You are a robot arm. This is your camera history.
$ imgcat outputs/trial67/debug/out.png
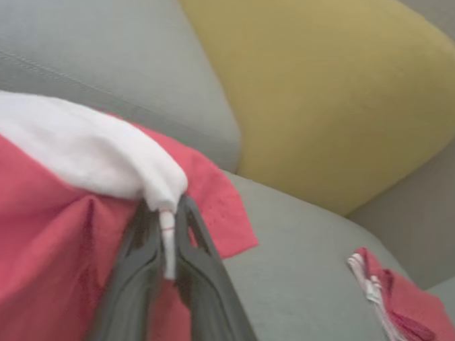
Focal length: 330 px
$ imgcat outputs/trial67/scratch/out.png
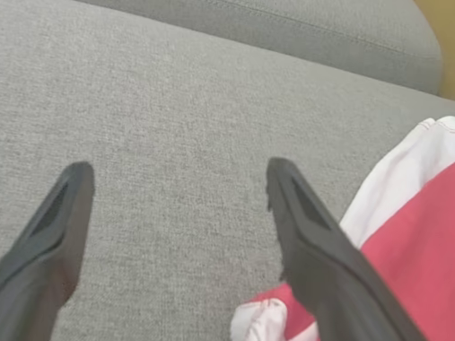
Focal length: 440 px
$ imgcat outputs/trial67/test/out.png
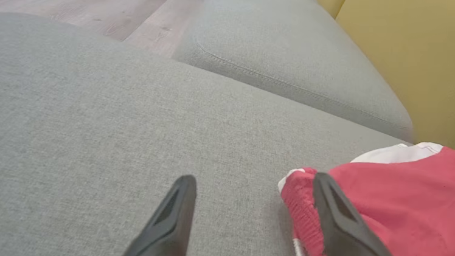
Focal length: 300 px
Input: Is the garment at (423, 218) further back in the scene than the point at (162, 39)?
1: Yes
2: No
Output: 2
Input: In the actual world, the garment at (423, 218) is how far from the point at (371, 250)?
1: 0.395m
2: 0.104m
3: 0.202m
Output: 3
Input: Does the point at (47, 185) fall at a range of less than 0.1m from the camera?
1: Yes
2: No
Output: 2
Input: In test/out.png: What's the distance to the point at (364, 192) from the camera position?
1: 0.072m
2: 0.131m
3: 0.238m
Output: 3
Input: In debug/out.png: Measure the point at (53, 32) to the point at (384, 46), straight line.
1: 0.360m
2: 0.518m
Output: 2
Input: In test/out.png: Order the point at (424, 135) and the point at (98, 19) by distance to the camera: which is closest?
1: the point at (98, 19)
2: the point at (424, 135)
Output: 2
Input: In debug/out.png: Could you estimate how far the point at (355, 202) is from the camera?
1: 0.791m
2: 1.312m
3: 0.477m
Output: 1
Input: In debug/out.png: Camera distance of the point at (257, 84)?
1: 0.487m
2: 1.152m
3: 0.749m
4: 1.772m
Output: 3
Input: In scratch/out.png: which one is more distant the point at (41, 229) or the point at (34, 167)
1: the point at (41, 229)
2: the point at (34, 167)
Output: 2
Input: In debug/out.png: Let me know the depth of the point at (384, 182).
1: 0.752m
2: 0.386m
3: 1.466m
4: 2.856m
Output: 1
